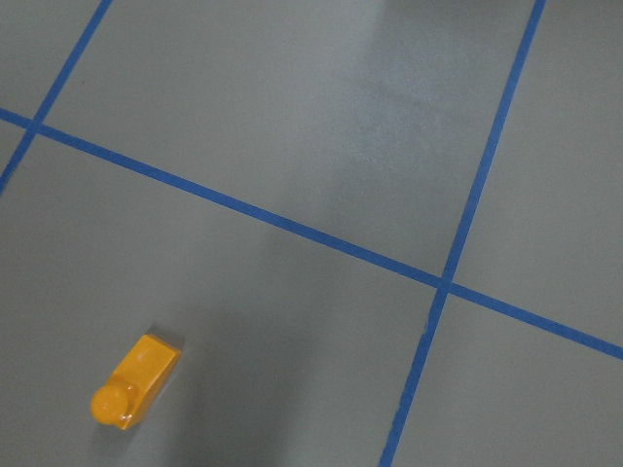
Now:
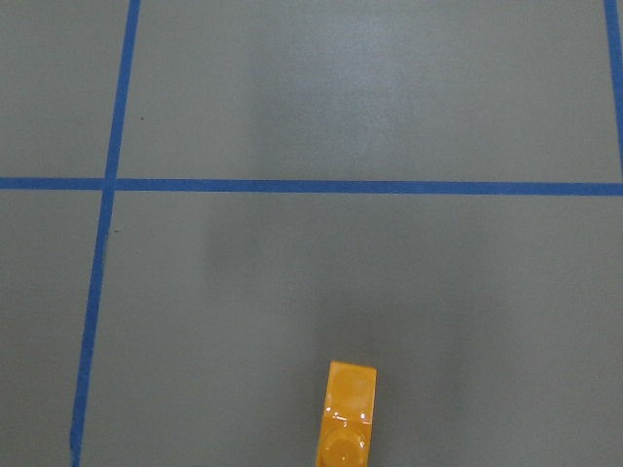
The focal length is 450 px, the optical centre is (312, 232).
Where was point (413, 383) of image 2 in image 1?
[207, 375]
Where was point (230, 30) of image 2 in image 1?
[184, 36]
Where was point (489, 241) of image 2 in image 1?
[316, 285]
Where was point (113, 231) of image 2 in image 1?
[21, 165]
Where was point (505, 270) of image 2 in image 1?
[319, 313]
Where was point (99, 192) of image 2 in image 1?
[23, 129]
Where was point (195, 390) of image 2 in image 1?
[33, 318]
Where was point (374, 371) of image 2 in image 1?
[175, 352]
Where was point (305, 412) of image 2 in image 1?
[113, 366]
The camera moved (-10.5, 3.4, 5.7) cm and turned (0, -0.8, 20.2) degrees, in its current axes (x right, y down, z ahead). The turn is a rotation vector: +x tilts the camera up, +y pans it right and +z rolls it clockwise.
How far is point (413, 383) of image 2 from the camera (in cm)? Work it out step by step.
Match in image 1: (207, 375)
Lens distortion: small
Corrected for the turn = (207, 375) rotated by (0, 0.8, -20.2) degrees = (269, 401)
Disparity in x = 269 - 413 = -144 px
Pixels from centre = 269 - 312 = -43 px
Depth = (focal length * move right - pixels from centre * move ahead) / disparity = (450 * (-10.5) - (-43) * 5.7) / (-144) = (-4725 - (-245.1)) / (-144) = -4479.9 / (-144) = 31.1 cm
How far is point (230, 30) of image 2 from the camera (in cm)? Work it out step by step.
Match in image 1: (184, 36)
Lens distortion: small
Corrected for the turn = (184, 36) rotated by (0, 0.8, -20.2) degrees = (131, 92)
Disparity in x = 131 - 230 = -99 px
Pixels from centre = 131 - 312 = -181 px
Depth = (focal length * move right - pixels from centre * move ahead) / disparity = (450 * (-10.5) - (-181) * 5.7) / (-99) = (-4725 - (-1031.7)) / (-99) = -3693.3 / (-99) = 37.3 cm
